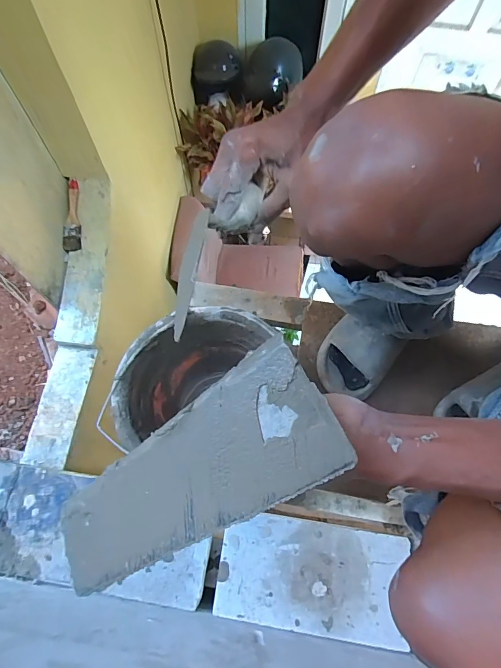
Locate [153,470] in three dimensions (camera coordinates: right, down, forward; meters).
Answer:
(-0.088, 0.124, 0.339)

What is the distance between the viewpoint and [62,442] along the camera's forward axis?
0.995 meters

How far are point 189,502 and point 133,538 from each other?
7.1 cm

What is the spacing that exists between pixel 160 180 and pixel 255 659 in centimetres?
166.6

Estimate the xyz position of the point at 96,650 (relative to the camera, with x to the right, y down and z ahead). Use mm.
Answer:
(-222, 454, 534)

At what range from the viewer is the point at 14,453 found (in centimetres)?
241.4

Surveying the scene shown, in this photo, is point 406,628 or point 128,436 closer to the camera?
point 406,628

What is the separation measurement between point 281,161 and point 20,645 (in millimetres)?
710

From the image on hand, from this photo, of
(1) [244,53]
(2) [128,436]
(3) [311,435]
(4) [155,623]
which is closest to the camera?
(3) [311,435]

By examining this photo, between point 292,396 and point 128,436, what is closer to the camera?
point 292,396

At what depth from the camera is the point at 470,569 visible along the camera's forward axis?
1.107 ft

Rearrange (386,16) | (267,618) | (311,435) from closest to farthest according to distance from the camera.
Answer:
(311,435), (386,16), (267,618)

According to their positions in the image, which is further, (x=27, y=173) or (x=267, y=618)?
(x=27, y=173)

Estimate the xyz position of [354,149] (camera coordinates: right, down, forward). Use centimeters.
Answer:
(6.7, -12.0, 24.1)

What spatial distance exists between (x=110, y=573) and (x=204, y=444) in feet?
0.506

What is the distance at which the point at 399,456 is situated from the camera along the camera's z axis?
28.5 centimetres

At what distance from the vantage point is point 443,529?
1.187 feet

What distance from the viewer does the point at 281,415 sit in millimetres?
290

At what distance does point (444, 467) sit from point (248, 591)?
667 millimetres

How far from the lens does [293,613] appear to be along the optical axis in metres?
0.747

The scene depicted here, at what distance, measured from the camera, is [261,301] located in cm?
75.1

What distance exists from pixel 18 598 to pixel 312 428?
2.416 ft

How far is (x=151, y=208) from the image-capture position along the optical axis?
68.45 inches
